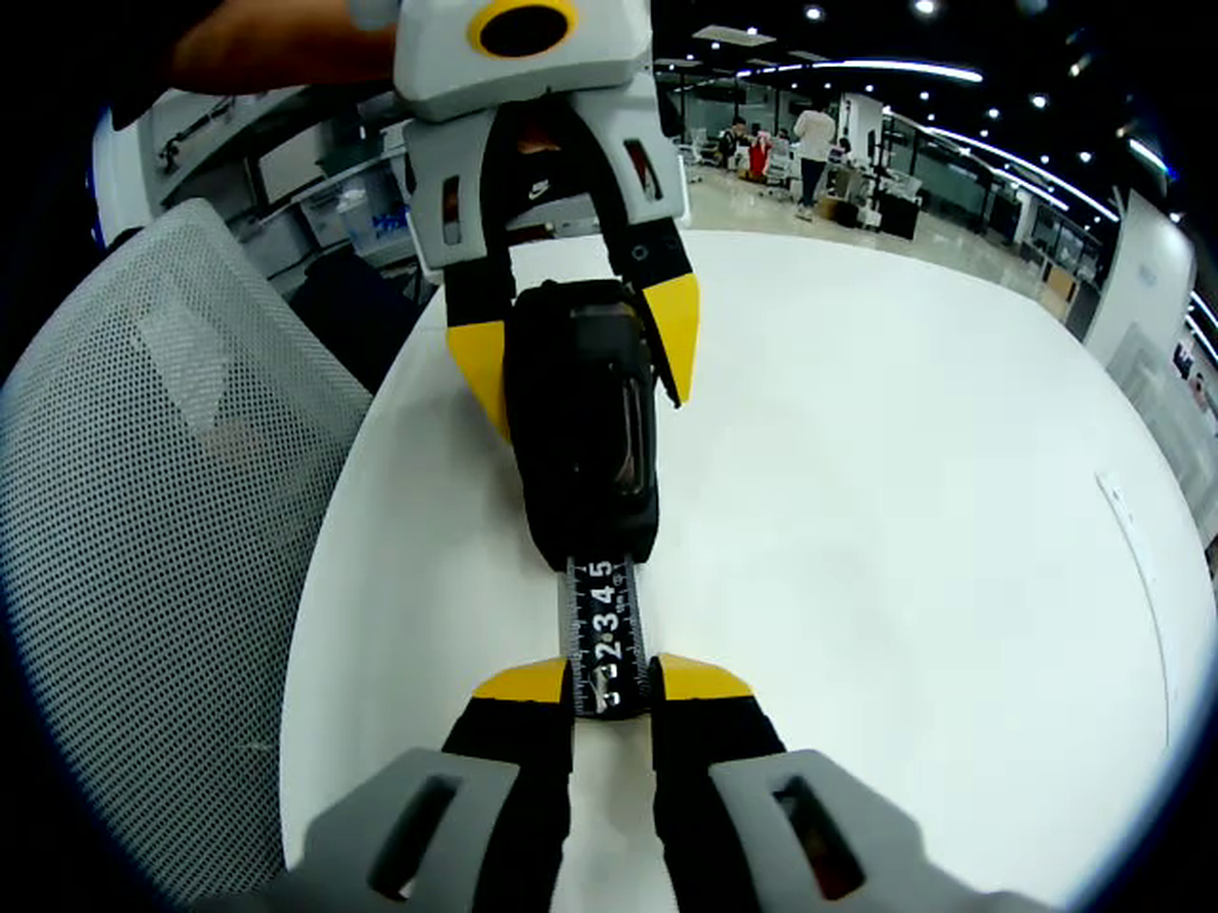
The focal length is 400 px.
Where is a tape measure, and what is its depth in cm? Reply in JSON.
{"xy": [606, 655], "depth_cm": 11.4}
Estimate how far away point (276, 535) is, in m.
0.16
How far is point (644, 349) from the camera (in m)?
0.12
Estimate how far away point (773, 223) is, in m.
2.81
